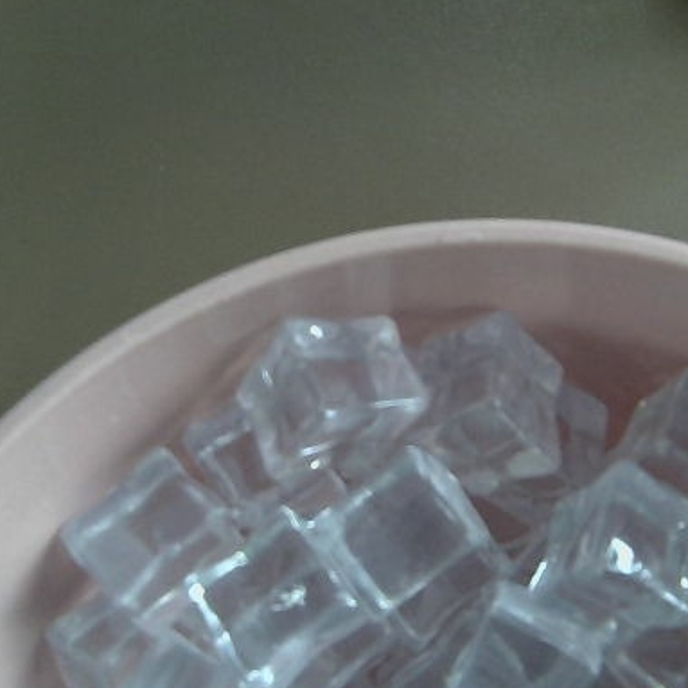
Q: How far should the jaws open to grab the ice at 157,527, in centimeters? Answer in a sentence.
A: Side to side, the width of the ice at 157,527 is about 2.4 cm.
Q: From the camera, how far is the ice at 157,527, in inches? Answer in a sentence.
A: From where the picture was taken, the ice at 157,527 is about 5.9 in away.
